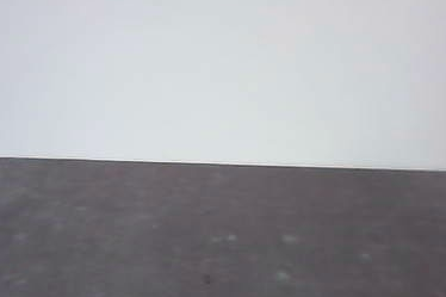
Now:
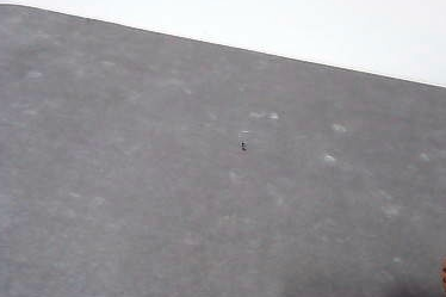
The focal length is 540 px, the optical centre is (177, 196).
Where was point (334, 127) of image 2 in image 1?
[285, 238]
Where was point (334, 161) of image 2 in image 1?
[287, 279]
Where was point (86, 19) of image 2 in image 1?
[57, 160]
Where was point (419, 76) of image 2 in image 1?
[358, 163]
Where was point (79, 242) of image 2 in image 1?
out of view
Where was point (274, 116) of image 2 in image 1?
[232, 237]
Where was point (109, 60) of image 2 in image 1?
[82, 204]
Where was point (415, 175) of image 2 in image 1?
[358, 280]
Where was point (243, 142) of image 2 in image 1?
[207, 274]
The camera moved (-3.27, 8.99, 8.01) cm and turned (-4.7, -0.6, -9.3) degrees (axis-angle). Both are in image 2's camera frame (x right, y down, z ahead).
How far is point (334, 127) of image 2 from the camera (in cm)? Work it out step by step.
Match in image 1: (285, 238)
Lens distortion: small
Without the rotation = (285, 238) rotated by (4.7, 0.6, 9.3) degrees = (286, 211)
Shift in y = 211 - 127 = 84 px
Pixels from centre = 211 - 196 = 15 px
Depth = (focal length * move down - pixels from centre * move ahead) / shift = (540 * 8.99 - 15 * 8.01) / 84 = (4854.6 - 120.15) / 84 = 4734.45 / 84 = 56.4 cm
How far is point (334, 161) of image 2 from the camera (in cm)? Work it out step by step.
Match in image 1: (287, 279)
Lens distortion: small
Without the rotation = (287, 279) rotated by (4.7, 0.6, 9.3) degrees = (281, 251)
Shift in y = 251 - 161 = 90 px
Pixels from centre = 251 - 196 = 55 px
Depth = (focal length * move down - pixels from centre * move ahead) / shift = (540 * 8.99 - 55 * 8.01) / 90 = (4854.6 - 440.55) / 90 = 4414.05 / 90 = 49.0 cm
